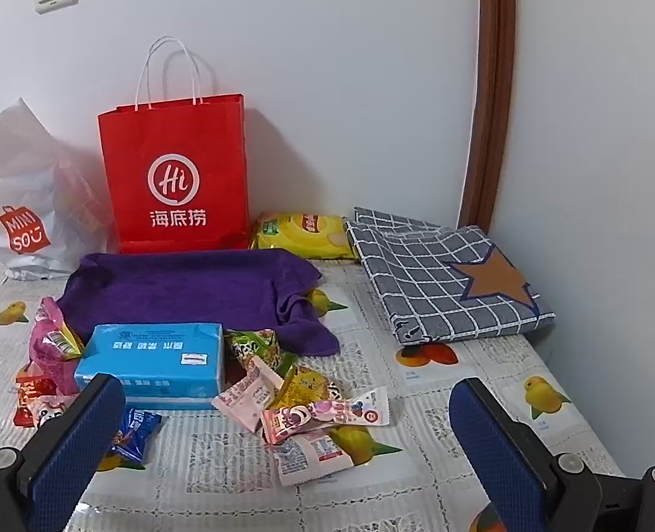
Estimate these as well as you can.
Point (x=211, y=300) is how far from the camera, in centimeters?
Somewhere near 53.5 centimeters.
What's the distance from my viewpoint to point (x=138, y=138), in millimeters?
Maybe 504 millimeters.
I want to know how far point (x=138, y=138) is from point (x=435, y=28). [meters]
It comes to 0.556 meters.
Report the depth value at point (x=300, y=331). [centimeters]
Estimated at 44.8 centimeters.
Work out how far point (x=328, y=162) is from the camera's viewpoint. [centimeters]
Roughly 69.9 centimeters.
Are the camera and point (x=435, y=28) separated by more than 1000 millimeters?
No.
